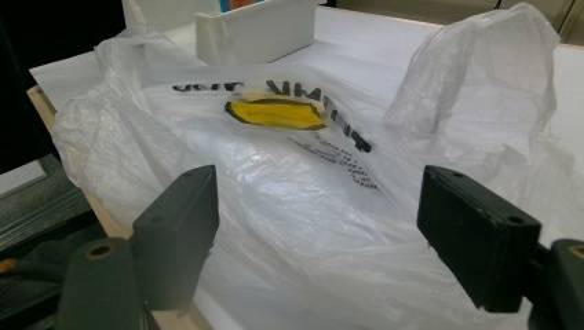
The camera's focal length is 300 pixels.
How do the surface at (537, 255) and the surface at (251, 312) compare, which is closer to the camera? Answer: The surface at (537, 255)
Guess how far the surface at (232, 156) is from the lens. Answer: 24.4 cm
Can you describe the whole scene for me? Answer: A crumpled, translucent white plastic bag with black lettering and a yellow shape is spread over a light-coloured surface. Two dark gripper fingers reach in from the left and right, and a white container sits behind the bag. The area off to the left looks dark and a bit cluttered.
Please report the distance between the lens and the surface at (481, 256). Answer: 6.9 cm
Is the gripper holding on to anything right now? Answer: No, its fingers are spread apart and don't appear to be gripping anything.
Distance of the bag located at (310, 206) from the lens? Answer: 20.5 cm
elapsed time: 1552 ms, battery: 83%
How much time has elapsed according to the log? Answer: The elapsed time is 1552 ms.
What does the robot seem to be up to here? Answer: It seems to be positioning its open gripper over a crumpled plastic bag, perhaps to pick it up or handle it.
